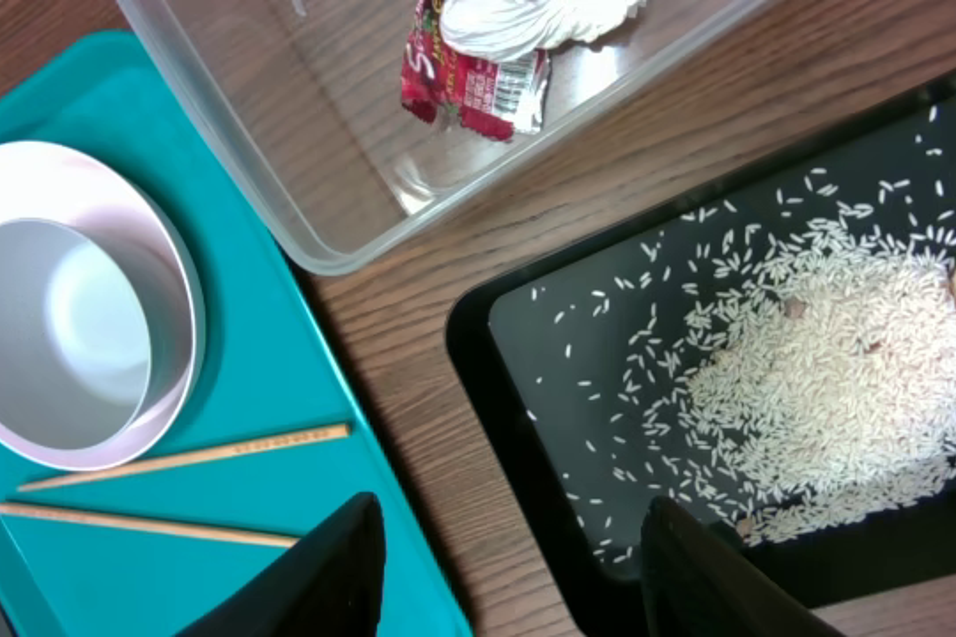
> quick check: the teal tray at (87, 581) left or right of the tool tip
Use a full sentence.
Relative to the gripper, the teal tray at (87, 581) is on the left.
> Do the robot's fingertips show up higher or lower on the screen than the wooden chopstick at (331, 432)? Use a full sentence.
The robot's fingertips are lower in the picture.
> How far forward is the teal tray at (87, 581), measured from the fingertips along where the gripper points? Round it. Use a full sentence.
Along the tool axis, the teal tray at (87, 581) sits beyond the tool tip by 0.20 m.
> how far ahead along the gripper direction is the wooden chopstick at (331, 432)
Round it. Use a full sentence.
To be level with the wooden chopstick at (331, 432), the gripper must still advance 0.19 m.
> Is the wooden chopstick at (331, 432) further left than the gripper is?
Yes.
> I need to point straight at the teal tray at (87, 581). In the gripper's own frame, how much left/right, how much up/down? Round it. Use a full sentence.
The in-plane displacement from the gripper axis to the teal tray at (87, 581) amounts to 0.28 m left and 0.25 m down.
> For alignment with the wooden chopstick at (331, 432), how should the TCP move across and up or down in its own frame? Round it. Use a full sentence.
To center the wooden chopstick at (331, 432) on the tool axis, the gripper moves 0.10 m left and 0.12 m down.
